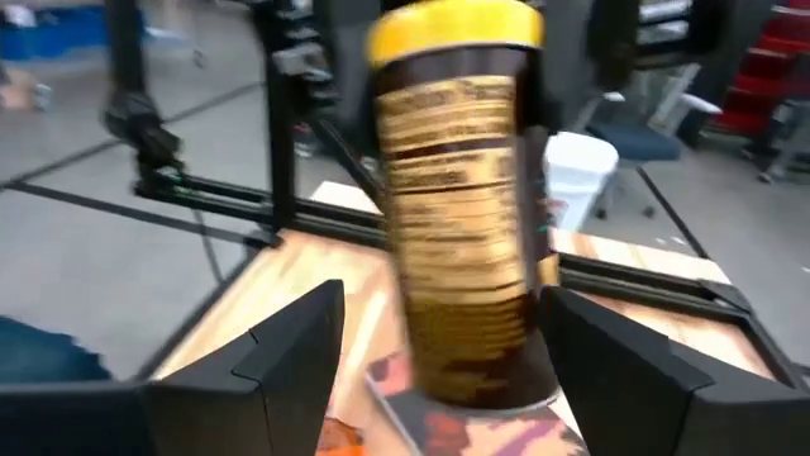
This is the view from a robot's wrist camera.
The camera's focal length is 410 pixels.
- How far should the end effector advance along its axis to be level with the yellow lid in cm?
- Approx. 1.9 centimetres
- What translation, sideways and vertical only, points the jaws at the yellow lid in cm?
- Left: 0.4 centimetres / up: 6.8 centimetres
